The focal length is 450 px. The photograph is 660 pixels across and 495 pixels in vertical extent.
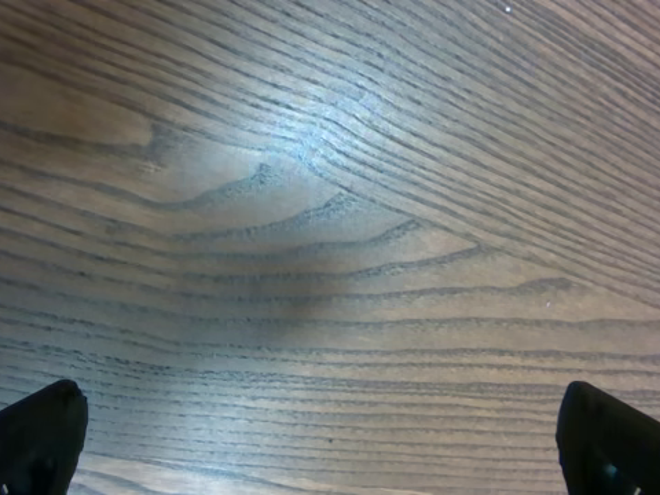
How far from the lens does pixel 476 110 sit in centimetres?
17.1

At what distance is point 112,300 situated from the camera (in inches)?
5.93

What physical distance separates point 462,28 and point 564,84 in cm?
5.1

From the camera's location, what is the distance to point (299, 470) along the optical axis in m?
0.191

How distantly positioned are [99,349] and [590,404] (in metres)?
0.147

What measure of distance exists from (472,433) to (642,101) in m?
0.166

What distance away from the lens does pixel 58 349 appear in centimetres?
15.0

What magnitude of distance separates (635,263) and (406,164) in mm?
131

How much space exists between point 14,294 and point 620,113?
24.1 centimetres

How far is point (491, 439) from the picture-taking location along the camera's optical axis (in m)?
0.218

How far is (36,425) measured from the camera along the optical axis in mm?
74

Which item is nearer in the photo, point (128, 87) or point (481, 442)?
point (128, 87)

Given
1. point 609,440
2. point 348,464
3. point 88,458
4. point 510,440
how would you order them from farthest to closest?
point 510,440 → point 348,464 → point 88,458 → point 609,440

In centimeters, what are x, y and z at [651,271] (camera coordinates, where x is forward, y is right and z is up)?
(21.9, 15.5, -1.2)

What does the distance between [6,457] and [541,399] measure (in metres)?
0.222

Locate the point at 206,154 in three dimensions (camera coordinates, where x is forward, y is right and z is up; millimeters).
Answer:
(147, -41, 31)

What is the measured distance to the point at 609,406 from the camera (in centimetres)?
7.9

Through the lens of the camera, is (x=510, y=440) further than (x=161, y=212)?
Yes

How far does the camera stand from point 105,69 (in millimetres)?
133

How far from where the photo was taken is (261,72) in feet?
0.478

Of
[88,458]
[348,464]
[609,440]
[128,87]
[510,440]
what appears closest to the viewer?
[609,440]

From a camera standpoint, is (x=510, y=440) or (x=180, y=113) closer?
(x=180, y=113)

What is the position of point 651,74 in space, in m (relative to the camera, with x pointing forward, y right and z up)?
(0.189, 0.134, 0.072)
